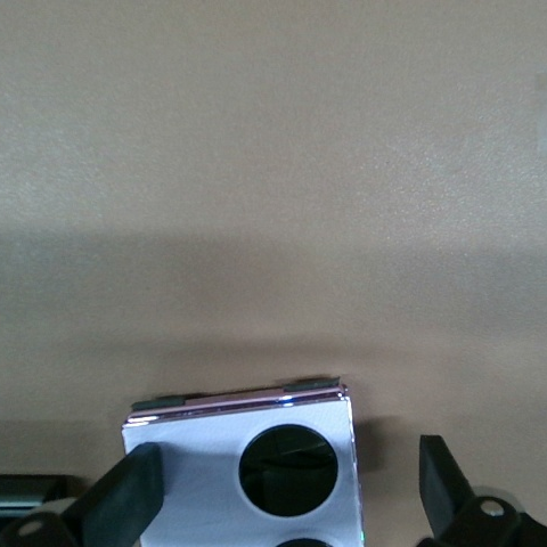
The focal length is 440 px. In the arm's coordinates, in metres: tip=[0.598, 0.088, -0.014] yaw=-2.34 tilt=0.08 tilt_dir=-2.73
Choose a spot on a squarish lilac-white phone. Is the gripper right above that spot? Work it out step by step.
Squarish lilac-white phone: pixel (253, 462)
Going straight down, the gripper lands at: (291, 445)
Error right in the picture ≈ -0.013 m
Error up in the picture ≈ 0.006 m (measured parallel to the ground, though from here the point appears below the landing spot)
Picture right, in the arm's axes = (cos(yaw), sin(yaw)) = (cos(-2.34), sin(-2.34)) = (-0.696, -0.718)
Picture up, in the arm's axes = (-sin(yaw), cos(yaw)) = (0.718, -0.696)
Move = error right × picture right + error up × picture up = -0.013 × (-0.696, -0.718) + 0.006 × (0.718, -0.696) = (0.013, 0.005) m
Goal = tip + move = (0.598, 0.088) + (0.013, 0.005) = (0.611, 0.093) m
Length of the move = √(0.013² + 0.005²) = 0.014 m
Lined up (within 0.02 m)? 0.014 < 0.02, so yes
